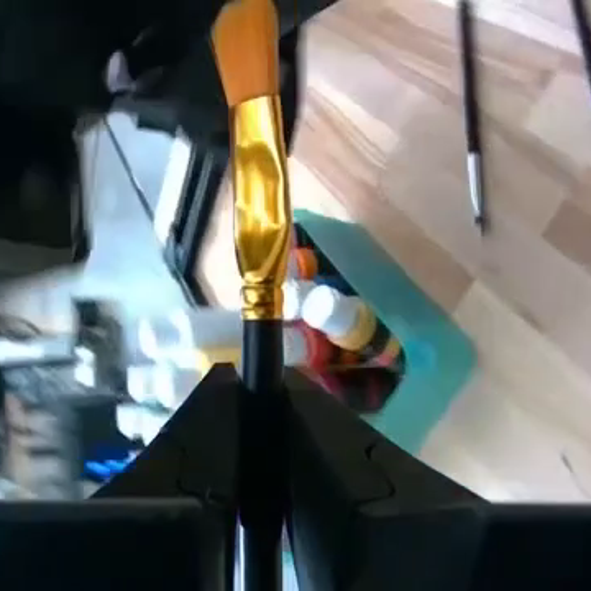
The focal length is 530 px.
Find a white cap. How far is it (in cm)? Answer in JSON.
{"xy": [330, 309], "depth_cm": 32.2}
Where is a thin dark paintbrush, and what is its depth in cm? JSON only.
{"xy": [475, 179], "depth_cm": 33.9}
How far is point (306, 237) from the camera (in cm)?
39.1
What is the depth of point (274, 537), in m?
0.085
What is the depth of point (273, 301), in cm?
9.1
